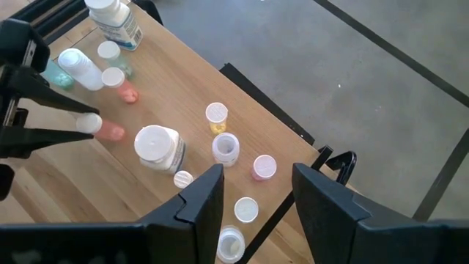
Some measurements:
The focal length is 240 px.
Q: To move the pink bottle at pixel column 113, row 77 onto the spot of the white cap at pixel column 246, row 207 by the shortest path, which way does it go in the image, right or left?
A: right
Q: Of the gripper's left or right sides in the wrist camera view, which one lacks the pink bottle at pixel column 113, row 77?
A: right
Q: In a pixel editor, which arrow, right or left, would you hold to drag a marker placed on the white-capped bottle at pixel column 75, row 63 over to the white cap at pixel column 246, row 207?
A: right
Q: Suppose the picture were reflected as in a mirror. Where would the gripper sit relative to the white-capped bottle at pixel column 75, row 63, right or left?
A: left
